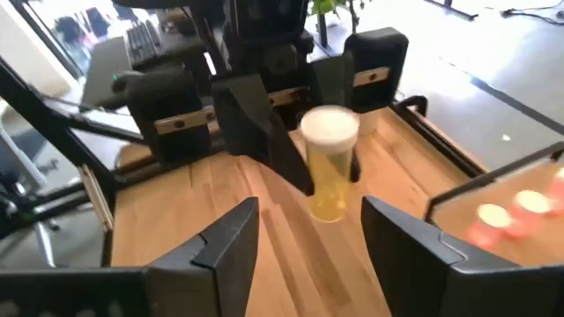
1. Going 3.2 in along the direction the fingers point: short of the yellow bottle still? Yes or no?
no
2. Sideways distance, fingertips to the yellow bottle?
right by 0.4 in
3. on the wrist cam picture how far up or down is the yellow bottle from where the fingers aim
up by 1.0 in
